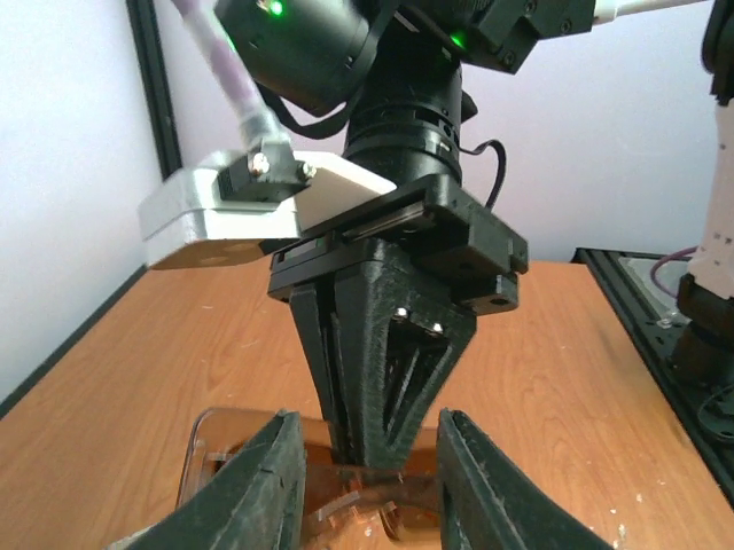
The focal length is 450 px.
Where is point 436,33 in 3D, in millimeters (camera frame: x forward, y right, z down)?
(203, 33, -111)

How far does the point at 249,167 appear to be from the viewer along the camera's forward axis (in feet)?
0.415

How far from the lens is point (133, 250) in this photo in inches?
28.38

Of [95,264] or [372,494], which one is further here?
[95,264]

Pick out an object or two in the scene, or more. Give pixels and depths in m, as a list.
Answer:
- brown lens (218, 445): 0.121 m

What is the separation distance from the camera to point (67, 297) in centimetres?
58.1

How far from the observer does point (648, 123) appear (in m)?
0.686

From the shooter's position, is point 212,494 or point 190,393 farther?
point 190,393

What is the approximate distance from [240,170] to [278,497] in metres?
0.087

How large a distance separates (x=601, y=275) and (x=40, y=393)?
78.4 cm

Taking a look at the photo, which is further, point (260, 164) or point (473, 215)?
point (473, 215)

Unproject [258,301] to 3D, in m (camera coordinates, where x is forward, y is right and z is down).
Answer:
(0.638, -0.148, 0.036)

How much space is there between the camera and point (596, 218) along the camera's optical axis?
2.524ft

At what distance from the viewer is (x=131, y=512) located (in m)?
0.376

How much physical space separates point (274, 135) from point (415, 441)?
0.418 feet

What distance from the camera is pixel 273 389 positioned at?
500mm

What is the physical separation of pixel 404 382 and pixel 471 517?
107 millimetres

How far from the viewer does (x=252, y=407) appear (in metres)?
0.477
